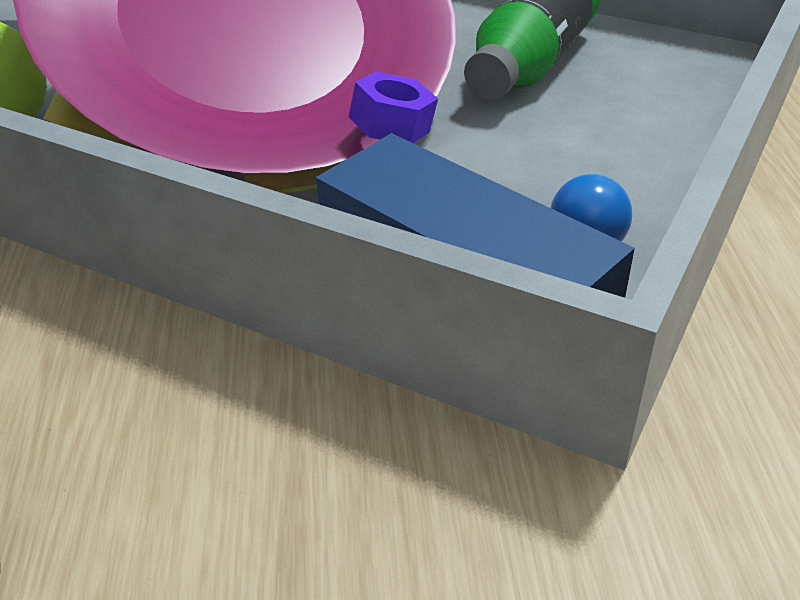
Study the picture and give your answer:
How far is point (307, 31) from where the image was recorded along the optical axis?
0.54m

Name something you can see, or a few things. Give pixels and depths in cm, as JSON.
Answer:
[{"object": "nut", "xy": [390, 112], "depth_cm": 46.4}, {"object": "ball", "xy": [596, 204], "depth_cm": 42.8}]

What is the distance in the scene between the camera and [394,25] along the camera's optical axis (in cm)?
54.9

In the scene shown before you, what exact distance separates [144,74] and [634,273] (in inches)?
11.11

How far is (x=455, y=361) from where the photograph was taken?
369mm

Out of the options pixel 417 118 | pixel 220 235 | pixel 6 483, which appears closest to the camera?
pixel 6 483

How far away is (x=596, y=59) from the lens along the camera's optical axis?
2.002 ft

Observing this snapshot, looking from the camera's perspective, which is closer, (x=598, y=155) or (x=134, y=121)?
(x=134, y=121)

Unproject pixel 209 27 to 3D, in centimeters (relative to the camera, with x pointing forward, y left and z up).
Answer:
(52.6, 11.0, 15.7)

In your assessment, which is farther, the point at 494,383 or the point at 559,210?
the point at 559,210

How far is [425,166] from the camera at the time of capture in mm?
438

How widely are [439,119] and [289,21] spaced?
0.11 m

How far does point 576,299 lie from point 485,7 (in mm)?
413

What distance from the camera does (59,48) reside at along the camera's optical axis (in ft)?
1.58

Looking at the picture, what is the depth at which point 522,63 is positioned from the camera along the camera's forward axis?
54.7 centimetres

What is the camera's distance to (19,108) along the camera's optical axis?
525 mm

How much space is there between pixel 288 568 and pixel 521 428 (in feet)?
0.36

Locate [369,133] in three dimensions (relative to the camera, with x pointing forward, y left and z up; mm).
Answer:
(471, 16, 86)
